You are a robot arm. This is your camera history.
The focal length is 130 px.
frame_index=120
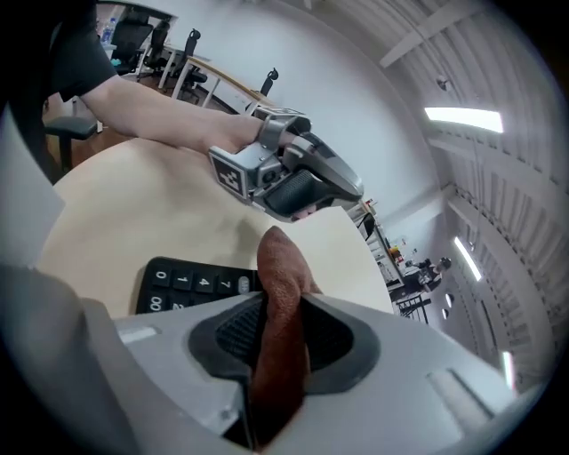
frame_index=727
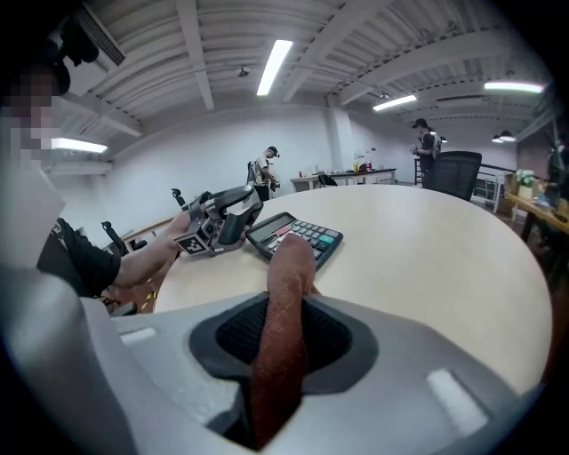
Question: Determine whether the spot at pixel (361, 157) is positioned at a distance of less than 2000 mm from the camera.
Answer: Nope.

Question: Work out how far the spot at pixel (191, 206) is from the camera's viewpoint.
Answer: 248 mm.

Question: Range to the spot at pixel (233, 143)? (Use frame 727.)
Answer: 2683 mm.

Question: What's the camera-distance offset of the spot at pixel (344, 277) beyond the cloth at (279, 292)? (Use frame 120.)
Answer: 226 mm.

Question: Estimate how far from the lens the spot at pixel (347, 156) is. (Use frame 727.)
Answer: 3366 mm.

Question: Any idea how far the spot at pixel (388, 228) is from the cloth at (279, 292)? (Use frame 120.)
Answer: 3928 mm.

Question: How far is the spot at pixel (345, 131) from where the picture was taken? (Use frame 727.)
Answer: 3138 mm.

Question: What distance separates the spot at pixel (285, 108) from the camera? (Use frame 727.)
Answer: 2743 mm.

